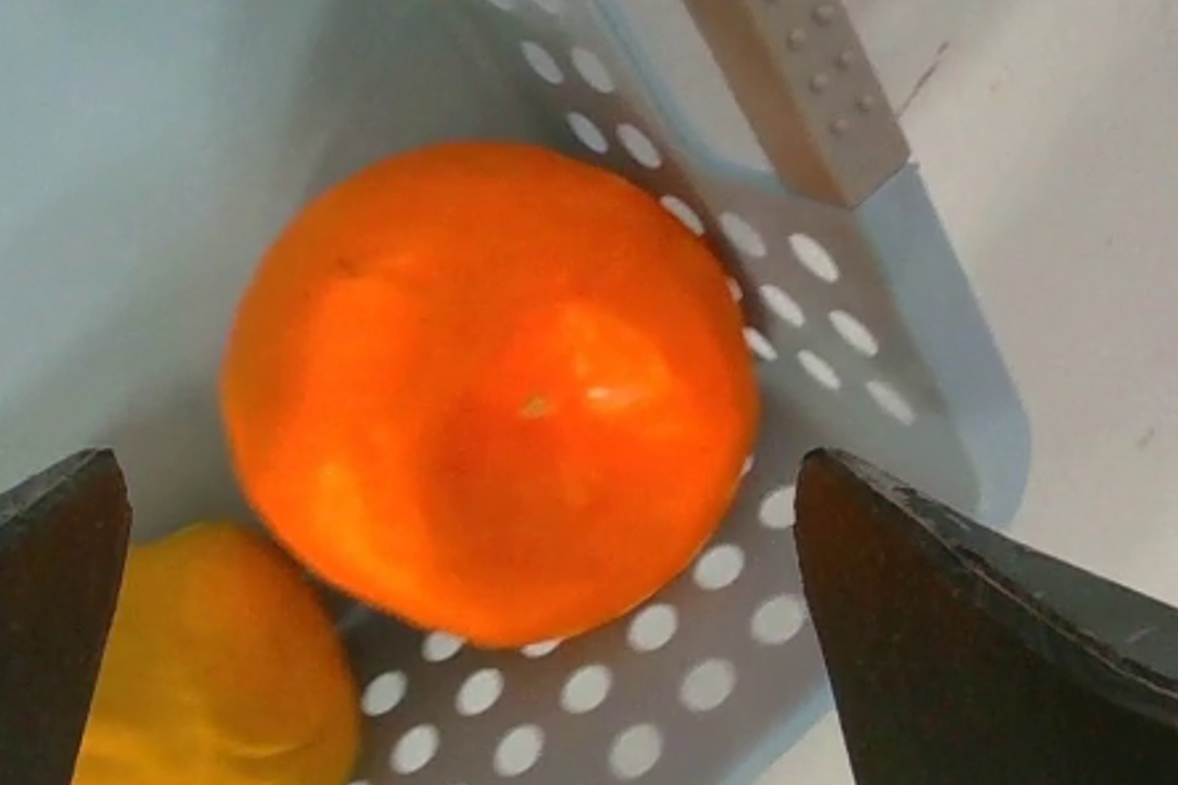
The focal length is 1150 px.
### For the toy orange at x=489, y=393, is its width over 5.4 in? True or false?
false

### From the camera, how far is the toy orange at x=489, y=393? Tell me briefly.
The toy orange at x=489, y=393 has a depth from the camera of 16.0 cm.

